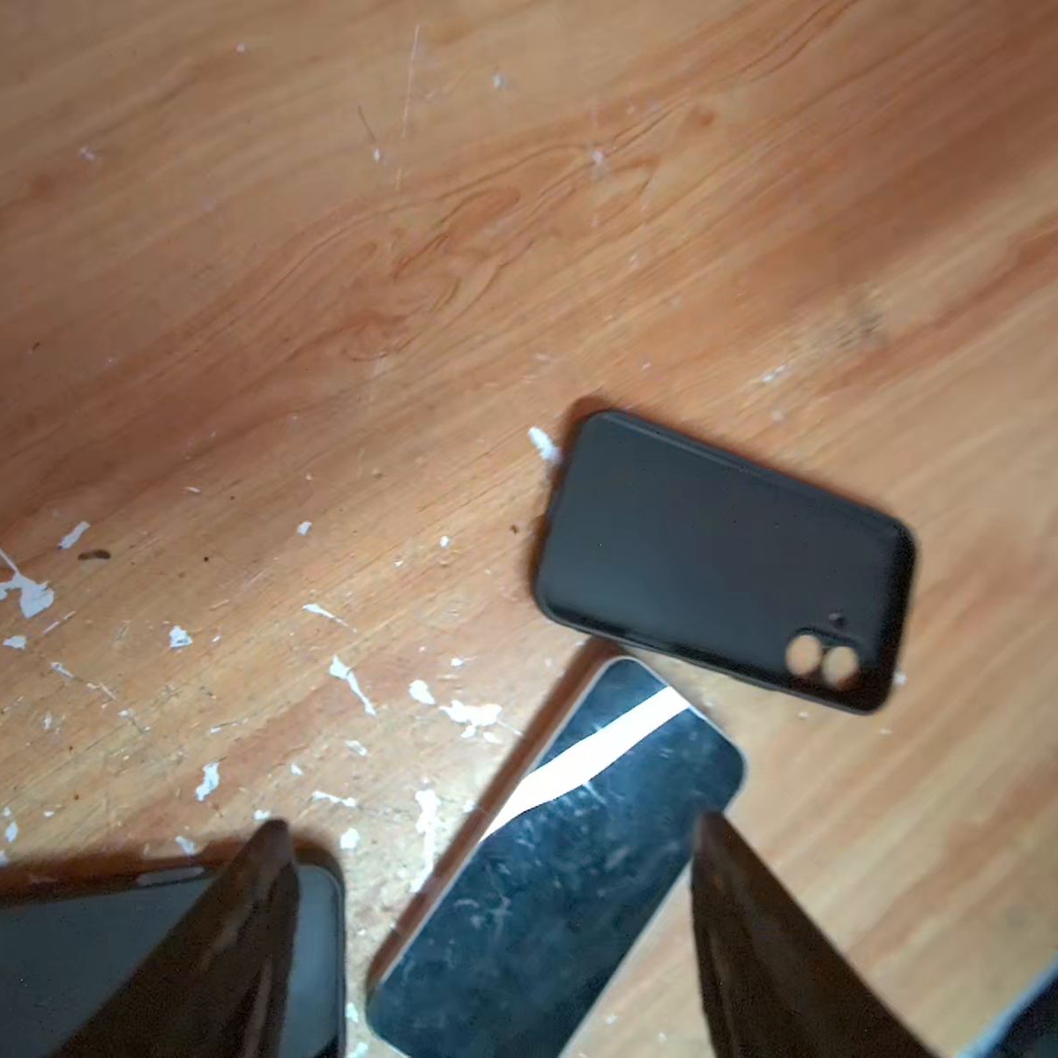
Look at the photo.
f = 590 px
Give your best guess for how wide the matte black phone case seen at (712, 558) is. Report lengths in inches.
The real width of the matte black phone case seen at (712, 558) is roughly 2.9 inches.
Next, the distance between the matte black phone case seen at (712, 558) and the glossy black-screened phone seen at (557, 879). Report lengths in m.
The distance of the matte black phone case seen at (712, 558) from the glossy black-screened phone seen at (557, 879) is about 0.121 metres.
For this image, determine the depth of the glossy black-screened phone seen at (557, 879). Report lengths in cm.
The distance from the camera to the glossy black-screened phone seen at (557, 879) is 20.7 centimetres.
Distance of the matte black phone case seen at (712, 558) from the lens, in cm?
The matte black phone case seen at (712, 558) sits 22.3 centimetres from the camera.
